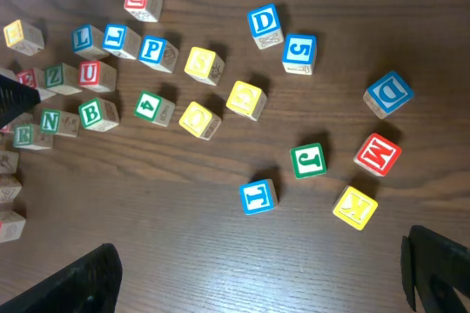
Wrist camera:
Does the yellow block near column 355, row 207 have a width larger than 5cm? no
